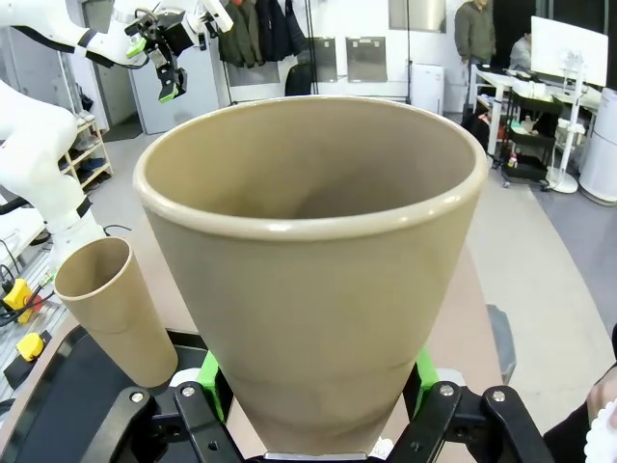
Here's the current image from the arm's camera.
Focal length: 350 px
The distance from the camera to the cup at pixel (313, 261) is 6cm.
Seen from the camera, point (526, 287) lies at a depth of 150cm.
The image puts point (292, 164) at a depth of 12cm.
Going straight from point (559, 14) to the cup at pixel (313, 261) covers 464cm.
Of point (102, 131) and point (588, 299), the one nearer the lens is point (588, 299).
